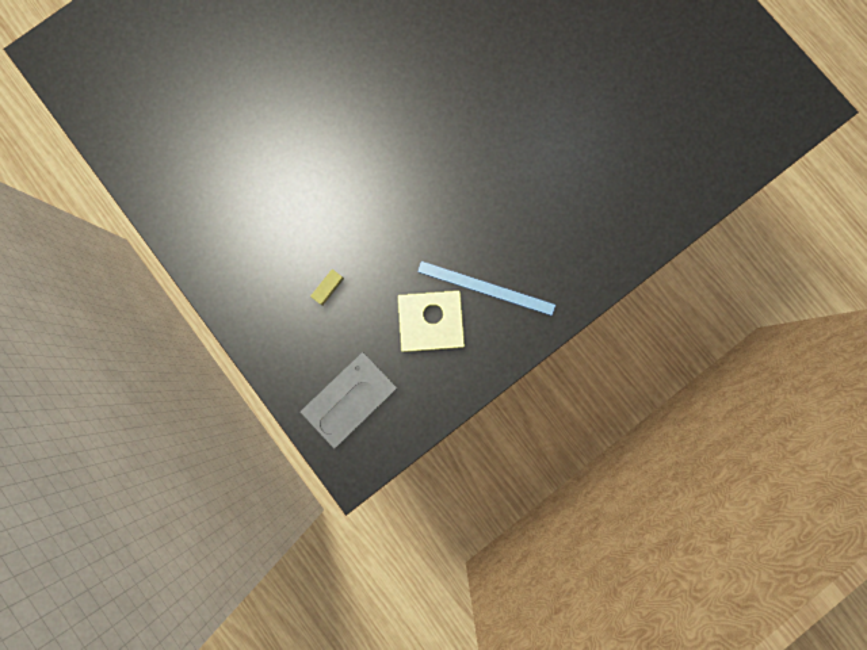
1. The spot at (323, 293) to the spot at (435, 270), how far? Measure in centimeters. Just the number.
17.6
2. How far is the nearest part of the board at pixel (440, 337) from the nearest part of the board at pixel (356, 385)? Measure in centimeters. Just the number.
4.4
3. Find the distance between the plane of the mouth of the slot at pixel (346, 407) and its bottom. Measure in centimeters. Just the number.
0.5
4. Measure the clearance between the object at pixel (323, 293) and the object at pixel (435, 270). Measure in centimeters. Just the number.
11.5
